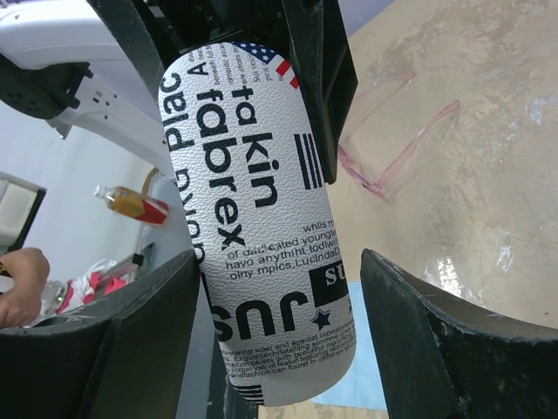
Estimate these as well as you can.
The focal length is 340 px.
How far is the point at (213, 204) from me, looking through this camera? It's roughly 13.5 centimeters from the lens.
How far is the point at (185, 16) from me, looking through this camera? It's roughly 18.8 centimeters from the lens.
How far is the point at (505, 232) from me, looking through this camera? It's roughly 32.8 centimeters from the lens.
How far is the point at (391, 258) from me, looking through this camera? It's roughly 40.8 centimeters from the lens.
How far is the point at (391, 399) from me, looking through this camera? It's roughly 10.6 centimeters from the lens.
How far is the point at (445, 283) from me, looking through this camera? It's roughly 35.1 centimeters from the lens.
